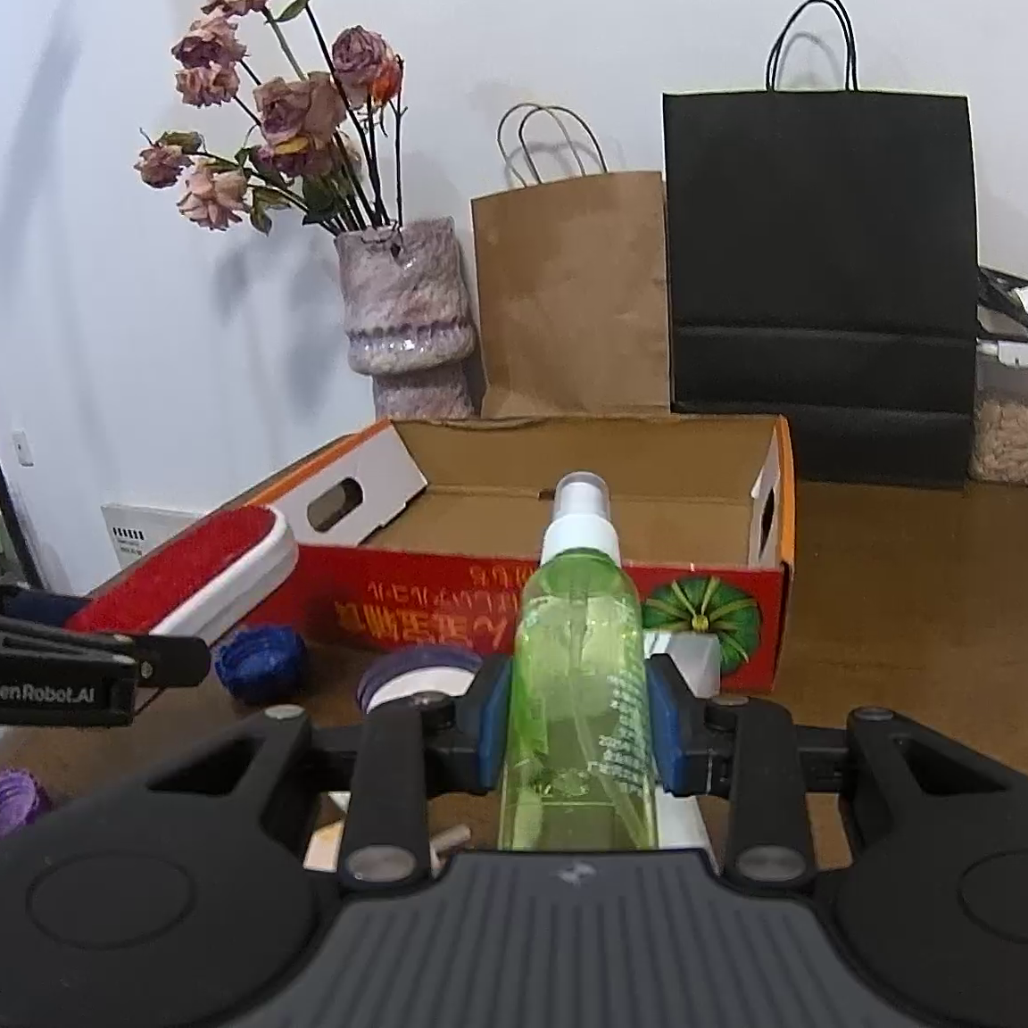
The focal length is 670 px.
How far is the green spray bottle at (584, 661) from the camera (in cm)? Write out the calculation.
Real size: about 2.7 cm
Opposite edges: (511, 661), (645, 661)
Size in the image = 645 - 511 = 134 px
Depth = focal length * real size / size in the image = 670 * 2.7 / 134 = 13.5 cm
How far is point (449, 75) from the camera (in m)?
0.592
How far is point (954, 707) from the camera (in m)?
0.271
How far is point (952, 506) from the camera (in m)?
0.464
